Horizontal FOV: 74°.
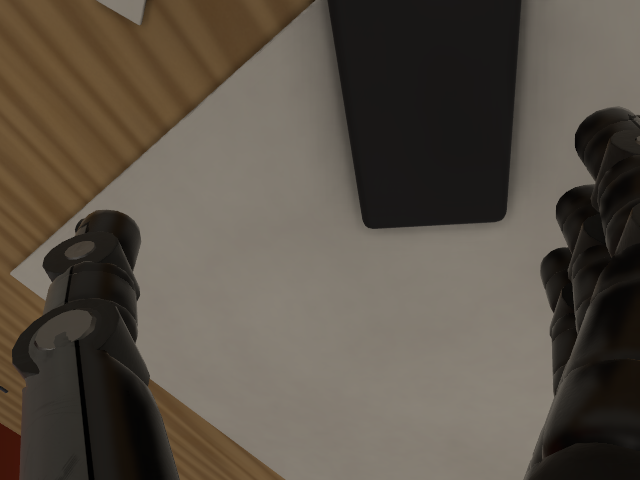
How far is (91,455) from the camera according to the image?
65mm

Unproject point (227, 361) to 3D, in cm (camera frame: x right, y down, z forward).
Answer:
(-10.7, 14.0, 48.9)

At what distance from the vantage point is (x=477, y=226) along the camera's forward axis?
32.4 cm

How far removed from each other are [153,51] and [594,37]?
0.904ft

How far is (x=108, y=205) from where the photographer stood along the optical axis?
14.92 inches

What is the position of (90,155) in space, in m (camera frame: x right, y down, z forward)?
(-0.192, -0.071, 0.355)

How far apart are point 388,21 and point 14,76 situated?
287 millimetres

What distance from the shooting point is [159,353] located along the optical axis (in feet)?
1.654

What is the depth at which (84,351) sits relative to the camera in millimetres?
84

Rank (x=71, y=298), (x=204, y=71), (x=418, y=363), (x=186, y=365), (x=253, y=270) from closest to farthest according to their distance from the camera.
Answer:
(x=71, y=298), (x=204, y=71), (x=253, y=270), (x=418, y=363), (x=186, y=365)

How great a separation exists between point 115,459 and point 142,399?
0.049 ft

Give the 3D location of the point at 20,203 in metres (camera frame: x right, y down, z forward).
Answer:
(-0.285, -0.035, 0.403)

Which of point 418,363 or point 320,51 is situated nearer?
point 320,51

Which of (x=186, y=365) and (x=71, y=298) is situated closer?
(x=71, y=298)

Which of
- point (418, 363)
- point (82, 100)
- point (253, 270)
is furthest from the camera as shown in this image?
point (418, 363)

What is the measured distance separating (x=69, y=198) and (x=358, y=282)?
0.275 metres

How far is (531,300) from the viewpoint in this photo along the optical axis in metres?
0.357

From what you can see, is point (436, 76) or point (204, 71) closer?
point (436, 76)

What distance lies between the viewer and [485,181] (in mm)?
272

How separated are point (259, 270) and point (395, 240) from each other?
0.427 feet

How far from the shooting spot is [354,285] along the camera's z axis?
38.3 centimetres

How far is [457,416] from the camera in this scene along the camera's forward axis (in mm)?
472

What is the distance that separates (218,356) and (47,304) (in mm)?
405
